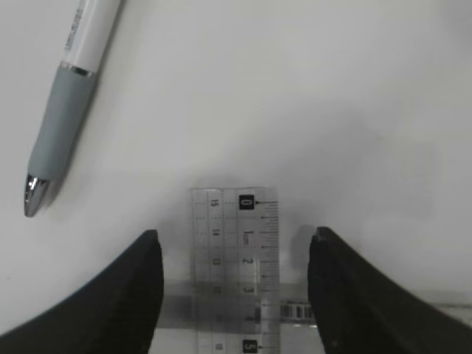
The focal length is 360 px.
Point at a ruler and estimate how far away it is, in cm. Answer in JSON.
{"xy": [234, 221], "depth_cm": 12.3}
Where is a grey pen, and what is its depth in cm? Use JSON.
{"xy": [71, 95], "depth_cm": 12.1}
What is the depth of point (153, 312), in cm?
10.6
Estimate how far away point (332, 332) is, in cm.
9.8
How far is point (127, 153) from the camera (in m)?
0.132
